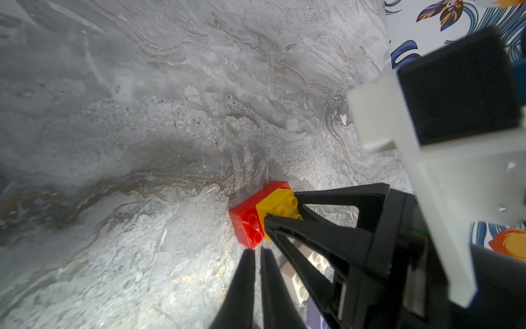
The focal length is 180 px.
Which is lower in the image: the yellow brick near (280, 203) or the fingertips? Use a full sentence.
In the image, the fingertips appear lower than the yellow brick near (280, 203).
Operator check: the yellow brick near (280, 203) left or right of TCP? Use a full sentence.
With respect to the fingers, the yellow brick near (280, 203) is located on the right.
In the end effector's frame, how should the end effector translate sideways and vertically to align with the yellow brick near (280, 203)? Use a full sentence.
The in-plane displacement from the gripper axis to the yellow brick near (280, 203) amounts to 19 millimetres to the right and 20 millimetres down.
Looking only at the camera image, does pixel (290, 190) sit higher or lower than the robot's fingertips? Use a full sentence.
In the camera image, pixel (290, 190) appears higher than the robot's fingertips.
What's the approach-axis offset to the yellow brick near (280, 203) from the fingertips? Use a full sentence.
The axial distance from the jaws to the yellow brick near (280, 203) is 65 millimetres.
